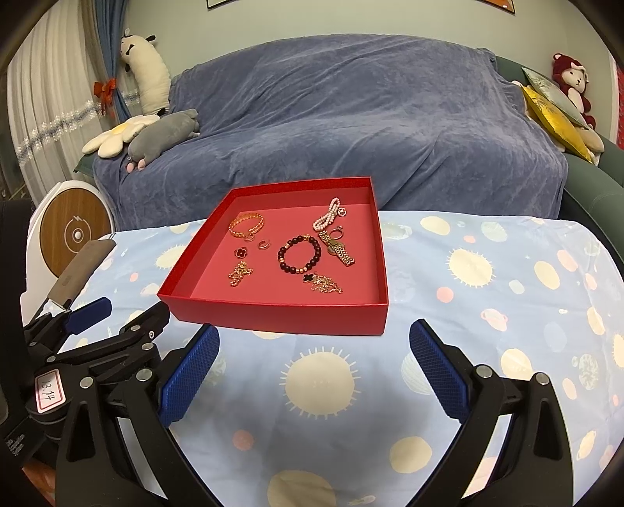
Using depth, how far is the point at [330, 330] from the point at [429, 104] in millimeters?
About 1096 mm

From the camera's point of view, is the point at [266, 94] or the point at [429, 104] farther away?
The point at [266, 94]

How far does the camera sit from the point at [310, 78] in millimeters?
About 917 mm

Camera distance of the point at [498, 307] in millimeters?
About 206 mm

What's the as-the-crow-flies distance from the point at [310, 78] to the point at [298, 82] in millimeters?
About 57 mm

Which one is more in the foreground, the point at [298, 82] or the point at [204, 316]?
The point at [204, 316]

Tell me the distance from the viewpoint to the point at [330, 330]. [millimeters]
About 215 mm

